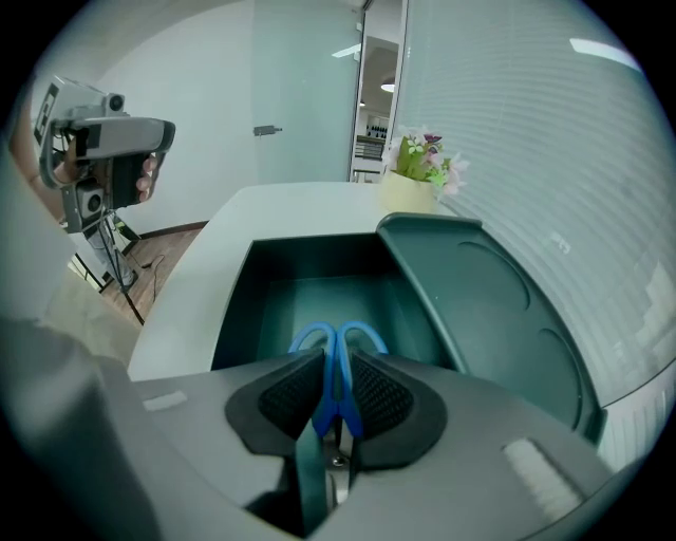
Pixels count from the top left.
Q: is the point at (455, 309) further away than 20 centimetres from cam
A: no
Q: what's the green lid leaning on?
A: the edge of the open box
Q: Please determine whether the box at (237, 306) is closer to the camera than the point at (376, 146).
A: yes
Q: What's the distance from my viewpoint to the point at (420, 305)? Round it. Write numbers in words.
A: ten centimetres
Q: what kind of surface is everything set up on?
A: a white table
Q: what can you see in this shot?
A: a pair of scissors, a dark green box with its lid, a pot of flowers, a white table, a glass door and someone's hand holding a gripper device.
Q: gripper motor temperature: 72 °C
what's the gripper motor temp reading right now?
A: 72 °C
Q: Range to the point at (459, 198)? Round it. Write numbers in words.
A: thirty-nine centimetres
